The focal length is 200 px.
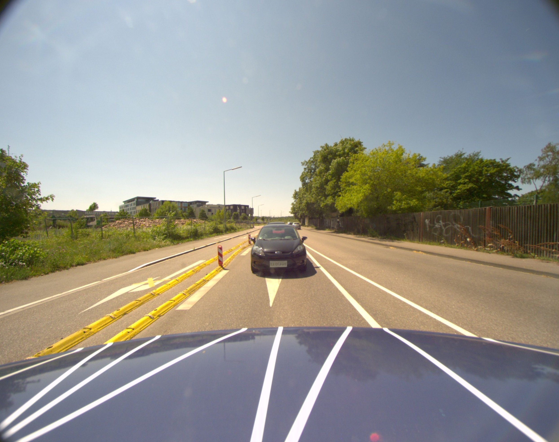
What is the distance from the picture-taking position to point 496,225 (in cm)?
904

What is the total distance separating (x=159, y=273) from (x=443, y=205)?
5517cm

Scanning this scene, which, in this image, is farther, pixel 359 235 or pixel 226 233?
pixel 226 233

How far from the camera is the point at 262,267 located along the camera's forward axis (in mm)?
5479

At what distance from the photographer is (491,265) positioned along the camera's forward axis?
24.0ft

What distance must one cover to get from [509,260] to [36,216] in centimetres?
2310

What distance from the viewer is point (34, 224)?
11.8 metres

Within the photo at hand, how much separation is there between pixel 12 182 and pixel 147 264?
33.4ft

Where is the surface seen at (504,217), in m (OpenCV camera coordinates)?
(9.75, -0.14, 8.73)

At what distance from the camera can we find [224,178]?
27.0 meters

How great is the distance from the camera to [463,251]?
10.2 metres

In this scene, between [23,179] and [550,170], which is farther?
[550,170]

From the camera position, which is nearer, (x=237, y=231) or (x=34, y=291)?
(x=34, y=291)

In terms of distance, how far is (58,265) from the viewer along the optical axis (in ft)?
22.4

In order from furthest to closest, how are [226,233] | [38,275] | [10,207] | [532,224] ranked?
[226,233] → [10,207] → [532,224] → [38,275]

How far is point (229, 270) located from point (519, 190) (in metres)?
68.5

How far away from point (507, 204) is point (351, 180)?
165ft

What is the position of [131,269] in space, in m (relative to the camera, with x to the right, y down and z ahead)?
(-5.34, 1.76, 7.38)

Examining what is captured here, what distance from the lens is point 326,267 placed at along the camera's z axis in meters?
7.34

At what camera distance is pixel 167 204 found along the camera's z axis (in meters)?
68.3

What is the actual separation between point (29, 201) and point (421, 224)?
23.4m

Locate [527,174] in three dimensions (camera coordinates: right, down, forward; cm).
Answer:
(6266, -1176, 5114)

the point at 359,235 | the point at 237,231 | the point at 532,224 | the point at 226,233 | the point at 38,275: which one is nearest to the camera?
the point at 38,275
